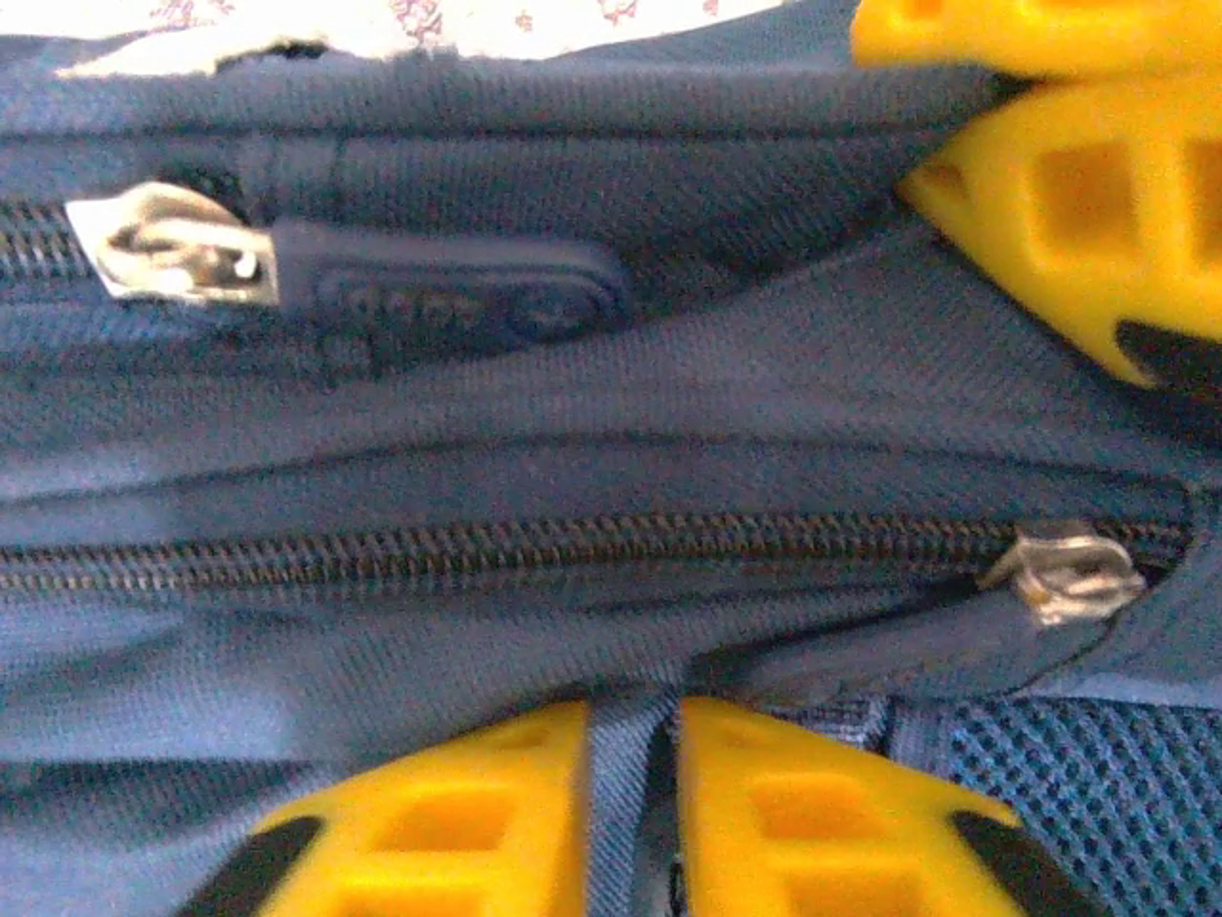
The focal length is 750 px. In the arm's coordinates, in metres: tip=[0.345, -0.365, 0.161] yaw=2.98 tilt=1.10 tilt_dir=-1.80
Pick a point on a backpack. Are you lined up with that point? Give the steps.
Backpack: pixel (575, 402)
Where the gripper would land, going straight down: (621, 736)
Error right in the image ~ -0.009 m
Error up in the image ~ 0.023 m
Image right, in the arm's axes = (cos(yaw), sin(yaw)) = (cos(2.98), sin(2.98)) = (-0.987, 0.161)
Image up, in the arm's axes = (-sin(yaw), cos(yaw)) = (-0.161, -0.987)
Move = error right * image right + error up * image up = -0.009 * (-0.987, 0.161) + 0.023 * (-0.161, -0.987) = (0.005, -0.024) m
New position = tip + move = (0.345, -0.365) + (0.005, -0.024) = (0.350, -0.389) m
Distance to move = sqrt(0.005**2 + (-0.024)**2) = 0.025 m
Lined up (within 0.02 m)? 0.025 >= 0.02, so no
